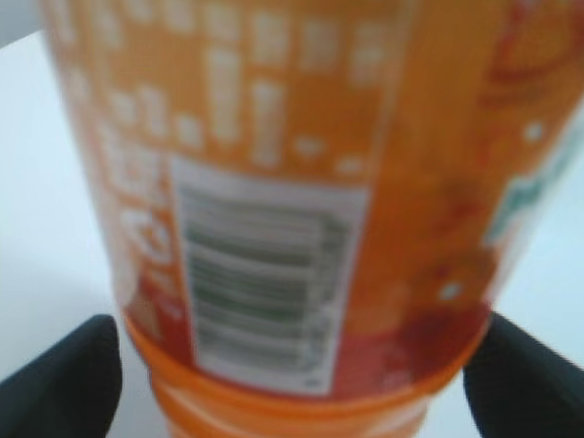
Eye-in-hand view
Q1. Checking: how far is point (x=45, y=46) from point (x=72, y=192) (cm)? No need to be exact.
A1. 17

Q2. Checking: how far is point (x=20, y=6) from point (x=548, y=304) (cm)? No need to be exact.
A2. 47

Q3. Checking: how far is point (x=17, y=395) from point (x=512, y=383) (cm)? No need to be exact.
A3. 9

Q4. I need to know: is point (x=548, y=304) nearer the camera than point (x=45, y=46) is? Yes or no?
A4. yes

